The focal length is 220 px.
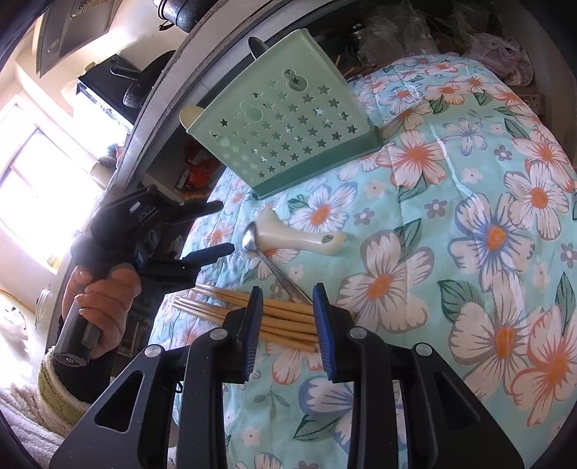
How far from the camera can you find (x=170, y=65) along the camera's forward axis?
312 millimetres

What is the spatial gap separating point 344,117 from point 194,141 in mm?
1007

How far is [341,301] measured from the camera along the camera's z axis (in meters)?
0.143

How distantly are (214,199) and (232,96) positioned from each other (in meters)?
0.248

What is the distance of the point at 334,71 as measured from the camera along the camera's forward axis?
15.5cm

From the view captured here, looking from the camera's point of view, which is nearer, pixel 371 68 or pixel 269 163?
pixel 269 163

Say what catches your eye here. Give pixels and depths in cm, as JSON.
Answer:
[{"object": "floral quilted cloth", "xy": [468, 216], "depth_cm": 11.0}, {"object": "metal spoon", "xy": [277, 274], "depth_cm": 19.9}, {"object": "mint-green utensil holder", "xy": [288, 133], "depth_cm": 21.6}, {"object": "white ceramic spoon", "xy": [299, 236], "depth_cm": 20.0}]

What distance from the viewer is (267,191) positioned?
0.293 metres

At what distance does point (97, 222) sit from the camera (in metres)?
0.153

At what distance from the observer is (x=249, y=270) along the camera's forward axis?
0.229 metres

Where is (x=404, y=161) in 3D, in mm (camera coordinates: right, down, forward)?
(101, -66, 162)

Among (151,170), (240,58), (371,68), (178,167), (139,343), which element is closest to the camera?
(240,58)

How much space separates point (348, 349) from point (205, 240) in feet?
1.014

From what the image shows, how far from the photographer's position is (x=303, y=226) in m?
0.206

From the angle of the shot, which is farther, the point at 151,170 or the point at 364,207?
the point at 151,170

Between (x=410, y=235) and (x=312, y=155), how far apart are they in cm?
14.4

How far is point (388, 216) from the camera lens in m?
0.151

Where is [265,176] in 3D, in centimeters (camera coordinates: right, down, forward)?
(-2.6, -8.0, 27.6)
